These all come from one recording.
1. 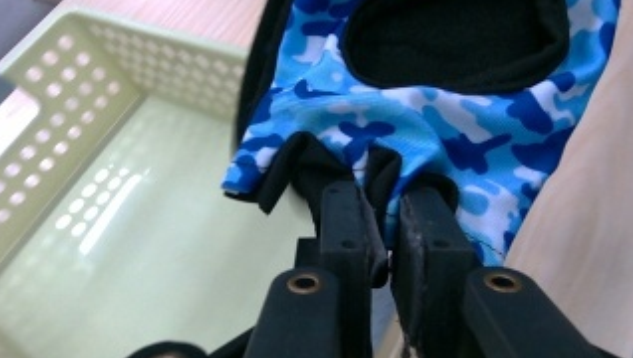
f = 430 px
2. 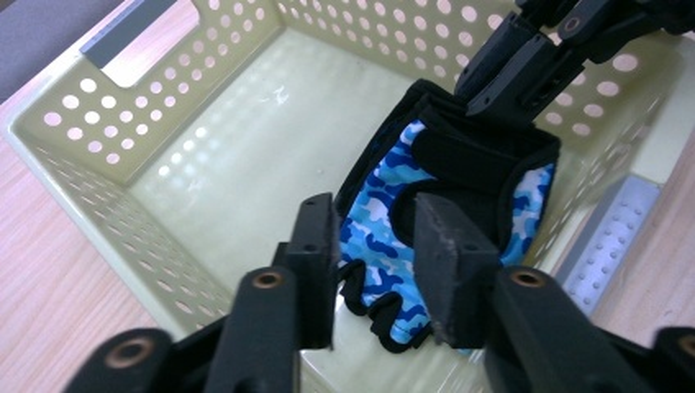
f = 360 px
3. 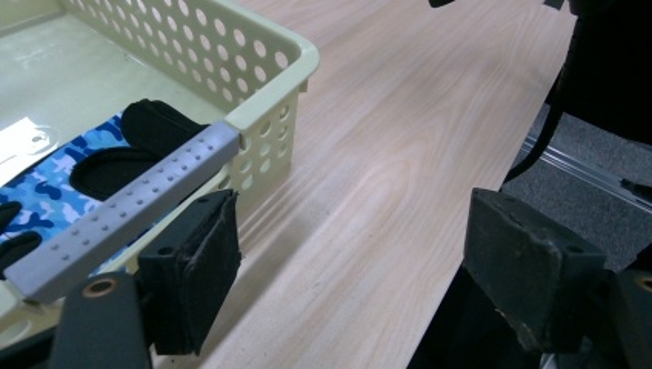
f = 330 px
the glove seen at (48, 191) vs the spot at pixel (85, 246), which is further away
the glove seen at (48, 191)

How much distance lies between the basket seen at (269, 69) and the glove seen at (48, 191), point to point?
~128 millimeters

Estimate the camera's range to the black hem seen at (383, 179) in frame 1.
~92 millimeters

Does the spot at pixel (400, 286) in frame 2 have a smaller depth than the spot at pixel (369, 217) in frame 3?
yes

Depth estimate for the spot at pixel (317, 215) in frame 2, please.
~94 millimeters

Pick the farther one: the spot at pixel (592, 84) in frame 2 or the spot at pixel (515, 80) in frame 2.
the spot at pixel (592, 84) in frame 2

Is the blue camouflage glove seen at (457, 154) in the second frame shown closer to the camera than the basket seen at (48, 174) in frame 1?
yes

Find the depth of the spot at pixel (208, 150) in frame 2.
~275 millimeters

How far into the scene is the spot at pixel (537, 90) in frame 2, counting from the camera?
~137 millimeters

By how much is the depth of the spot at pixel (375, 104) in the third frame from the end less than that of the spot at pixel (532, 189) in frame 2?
74 millimeters

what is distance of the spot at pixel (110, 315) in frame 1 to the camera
~272 millimeters

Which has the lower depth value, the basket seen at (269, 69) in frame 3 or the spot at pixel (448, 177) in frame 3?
the basket seen at (269, 69) in frame 3

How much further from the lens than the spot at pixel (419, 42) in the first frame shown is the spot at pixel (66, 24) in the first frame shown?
~202 millimeters

